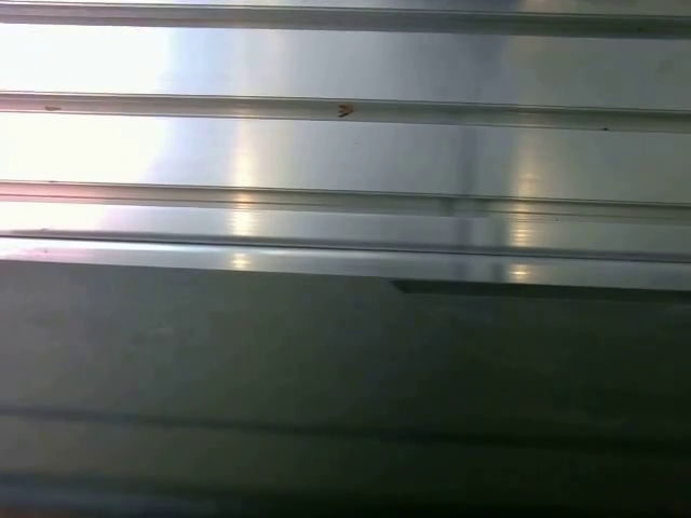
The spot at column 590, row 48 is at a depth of 18 cm.
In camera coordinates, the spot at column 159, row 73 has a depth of 19 cm.
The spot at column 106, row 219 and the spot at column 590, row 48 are 24 cm apart.
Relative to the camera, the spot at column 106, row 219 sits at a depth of 21 cm.
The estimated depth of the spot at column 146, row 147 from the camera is 20 cm.
